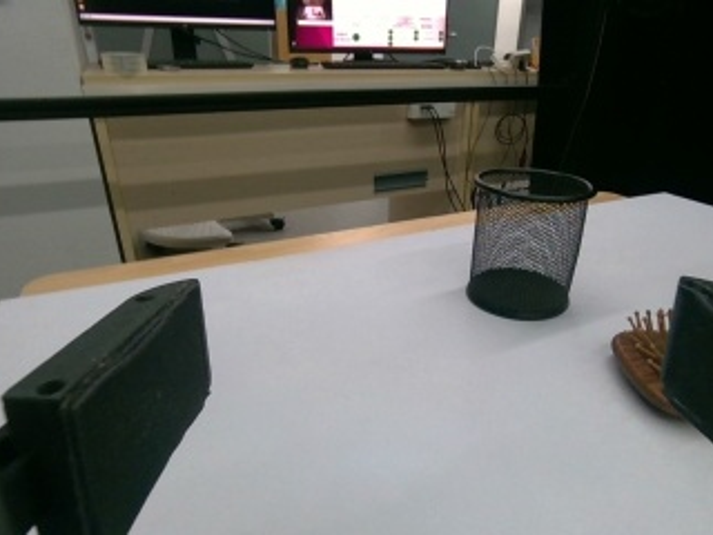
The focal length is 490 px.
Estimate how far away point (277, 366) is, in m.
0.314
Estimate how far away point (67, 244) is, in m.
1.293
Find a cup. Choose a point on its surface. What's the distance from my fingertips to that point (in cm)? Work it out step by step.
Where the fingertips would meet: pixel (423, 299), depth: about 11.4 cm
Cup: pixel (524, 241), depth: about 34.8 cm
Ahead = object depth - fingertip depth = 34.8 - 11.4 = 23.4 cm
Right of the fingertips: about 9.3 cm
Down from the fingertips: about -2.6 cm
Distance = sqrt(ahead^2 + right^2 + down^2) = sqrt(23.4^2 + 9.3^2 + (-2.6)^2) = 25.3 cm
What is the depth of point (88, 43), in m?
1.479
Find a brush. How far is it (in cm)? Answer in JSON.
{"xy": [647, 360], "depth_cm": 29.4}
